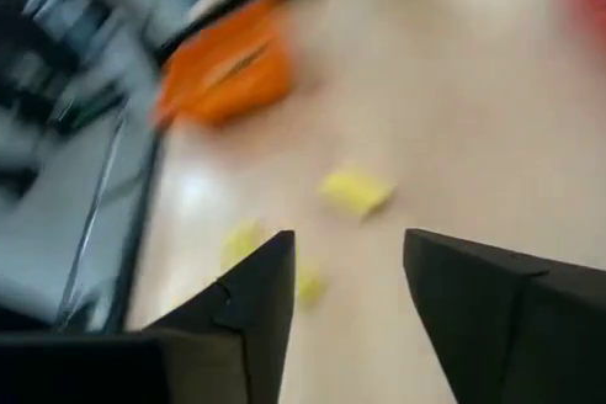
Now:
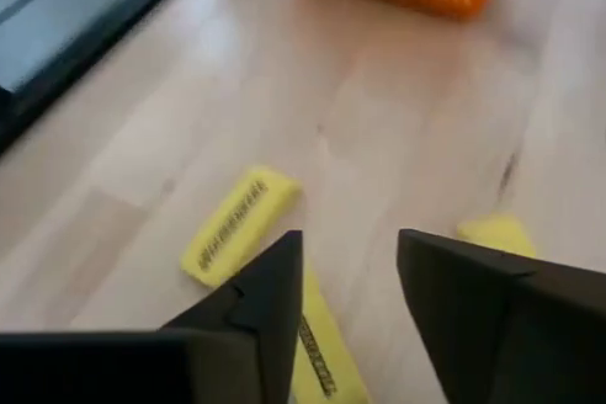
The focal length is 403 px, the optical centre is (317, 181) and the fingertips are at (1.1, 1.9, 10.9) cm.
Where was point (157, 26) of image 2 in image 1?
[155, 208]
